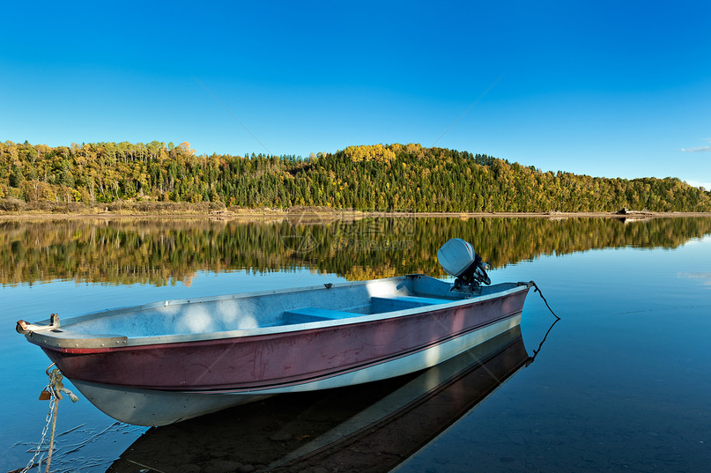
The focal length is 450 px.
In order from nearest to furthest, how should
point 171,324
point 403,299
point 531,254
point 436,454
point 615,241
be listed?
point 436,454 → point 171,324 → point 403,299 → point 531,254 → point 615,241

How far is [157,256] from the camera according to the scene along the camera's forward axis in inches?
1008

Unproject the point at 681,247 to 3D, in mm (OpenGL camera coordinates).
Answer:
(24949, -817, -35090)

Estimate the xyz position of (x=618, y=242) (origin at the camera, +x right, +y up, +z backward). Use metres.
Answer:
(21.92, -0.52, -38.07)

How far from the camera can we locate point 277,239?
131 feet

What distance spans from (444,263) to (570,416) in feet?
16.0

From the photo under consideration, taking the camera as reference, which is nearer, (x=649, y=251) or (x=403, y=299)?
(x=403, y=299)

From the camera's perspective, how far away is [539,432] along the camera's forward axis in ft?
19.7

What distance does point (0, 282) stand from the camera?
16.4 meters

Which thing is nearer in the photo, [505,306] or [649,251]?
[505,306]

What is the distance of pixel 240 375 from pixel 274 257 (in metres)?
20.9

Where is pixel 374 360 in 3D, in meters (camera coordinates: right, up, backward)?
(0.30, -1.93, -7.05)

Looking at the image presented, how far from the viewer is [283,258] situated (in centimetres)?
2581

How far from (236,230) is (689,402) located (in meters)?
50.2

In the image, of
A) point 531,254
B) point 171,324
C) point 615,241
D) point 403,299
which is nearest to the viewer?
point 171,324

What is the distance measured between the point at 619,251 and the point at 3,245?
40.9 m

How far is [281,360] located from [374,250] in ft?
80.6

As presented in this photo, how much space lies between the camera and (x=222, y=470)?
4.95 metres

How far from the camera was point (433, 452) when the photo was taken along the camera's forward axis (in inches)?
217

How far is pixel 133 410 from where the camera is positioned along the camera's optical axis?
17.8ft

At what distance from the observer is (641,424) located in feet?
20.5

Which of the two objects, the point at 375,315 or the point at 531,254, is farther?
the point at 531,254

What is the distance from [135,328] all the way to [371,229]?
173 feet
